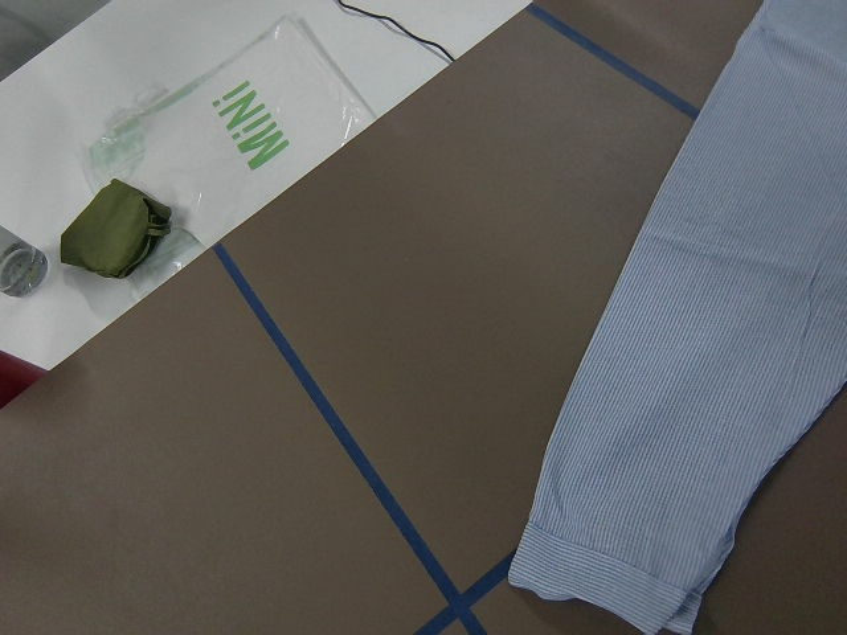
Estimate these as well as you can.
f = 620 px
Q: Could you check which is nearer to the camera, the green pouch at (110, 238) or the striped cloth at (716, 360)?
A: The striped cloth
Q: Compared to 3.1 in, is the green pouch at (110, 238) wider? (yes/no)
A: Yes
